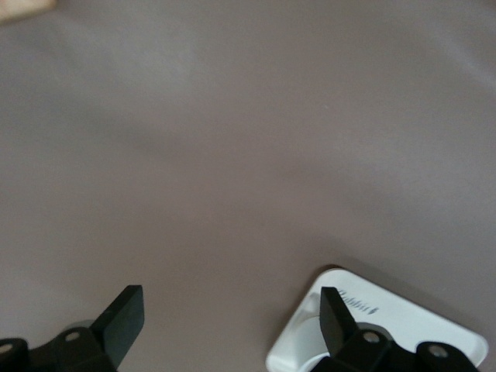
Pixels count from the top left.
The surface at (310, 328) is 2.8cm above the table.
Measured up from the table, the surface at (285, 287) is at 0.0cm.
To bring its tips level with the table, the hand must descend 27.9cm.
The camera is 42.4cm above the table.
